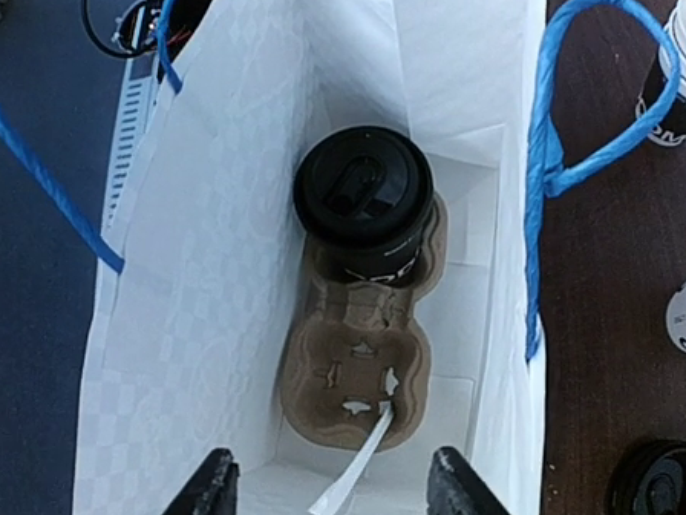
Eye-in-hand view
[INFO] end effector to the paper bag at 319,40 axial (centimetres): 24.7
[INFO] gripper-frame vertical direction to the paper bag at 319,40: up
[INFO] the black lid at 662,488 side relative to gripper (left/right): right
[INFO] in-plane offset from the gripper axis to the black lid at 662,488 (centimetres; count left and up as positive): -25.5, -23.4
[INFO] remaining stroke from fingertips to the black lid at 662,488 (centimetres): 12.0
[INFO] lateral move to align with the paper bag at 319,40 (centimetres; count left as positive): +0.6
